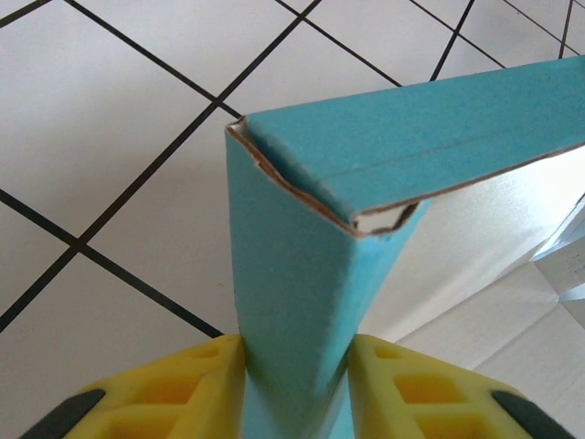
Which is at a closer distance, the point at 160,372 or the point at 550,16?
the point at 160,372

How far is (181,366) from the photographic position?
0.073 metres

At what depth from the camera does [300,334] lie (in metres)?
0.072

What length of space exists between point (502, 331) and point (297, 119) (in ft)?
0.616

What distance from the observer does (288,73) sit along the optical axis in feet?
0.714

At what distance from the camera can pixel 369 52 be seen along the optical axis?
0.821 ft

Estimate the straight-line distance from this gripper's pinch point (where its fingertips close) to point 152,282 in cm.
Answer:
8.1

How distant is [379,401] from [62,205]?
14.5cm

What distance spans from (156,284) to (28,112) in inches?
3.83

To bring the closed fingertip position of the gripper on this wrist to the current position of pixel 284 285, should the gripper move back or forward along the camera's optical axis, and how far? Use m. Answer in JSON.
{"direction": "back", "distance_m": 0.026}

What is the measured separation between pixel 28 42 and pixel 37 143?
5.7 cm

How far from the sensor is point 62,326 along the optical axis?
0.132 metres

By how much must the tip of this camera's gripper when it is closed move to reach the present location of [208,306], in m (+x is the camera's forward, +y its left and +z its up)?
(0.058, 0.036, -0.002)

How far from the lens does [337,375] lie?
8.0 cm

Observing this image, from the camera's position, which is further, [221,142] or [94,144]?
[221,142]

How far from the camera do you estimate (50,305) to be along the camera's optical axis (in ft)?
0.440

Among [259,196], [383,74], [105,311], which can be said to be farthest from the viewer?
[383,74]

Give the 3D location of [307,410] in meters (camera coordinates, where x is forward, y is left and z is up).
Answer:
(0.086, -0.004, -0.045)

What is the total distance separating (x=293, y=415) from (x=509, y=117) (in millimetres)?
87

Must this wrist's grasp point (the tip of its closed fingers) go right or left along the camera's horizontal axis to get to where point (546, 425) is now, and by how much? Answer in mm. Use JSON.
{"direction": "right", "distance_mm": 37}

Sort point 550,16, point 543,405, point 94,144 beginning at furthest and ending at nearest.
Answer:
point 550,16 → point 543,405 → point 94,144

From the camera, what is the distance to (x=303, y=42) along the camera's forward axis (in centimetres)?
23.3

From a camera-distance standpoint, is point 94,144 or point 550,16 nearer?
point 94,144

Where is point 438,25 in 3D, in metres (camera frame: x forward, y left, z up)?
(0.292, -0.120, 0.160)

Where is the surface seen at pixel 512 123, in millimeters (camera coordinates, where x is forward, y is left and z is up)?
(78, -48, 21)

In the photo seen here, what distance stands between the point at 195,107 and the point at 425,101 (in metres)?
0.139

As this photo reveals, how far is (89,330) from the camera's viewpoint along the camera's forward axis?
135mm
